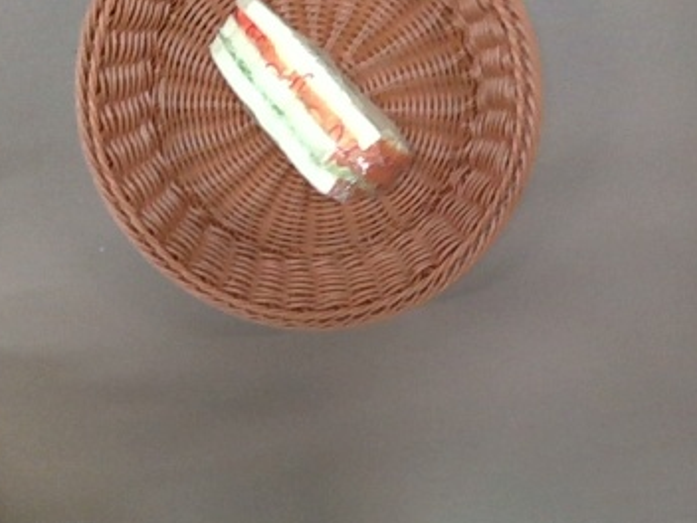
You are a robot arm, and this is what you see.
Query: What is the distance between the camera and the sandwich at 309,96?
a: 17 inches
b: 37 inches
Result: a
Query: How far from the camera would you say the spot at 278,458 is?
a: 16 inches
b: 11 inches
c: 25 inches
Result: c
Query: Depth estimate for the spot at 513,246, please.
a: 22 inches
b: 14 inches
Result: a
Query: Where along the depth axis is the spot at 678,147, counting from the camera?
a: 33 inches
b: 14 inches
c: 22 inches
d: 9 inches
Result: c
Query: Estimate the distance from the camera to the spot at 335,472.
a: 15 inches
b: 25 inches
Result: b
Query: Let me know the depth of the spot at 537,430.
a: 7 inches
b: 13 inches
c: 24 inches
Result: c
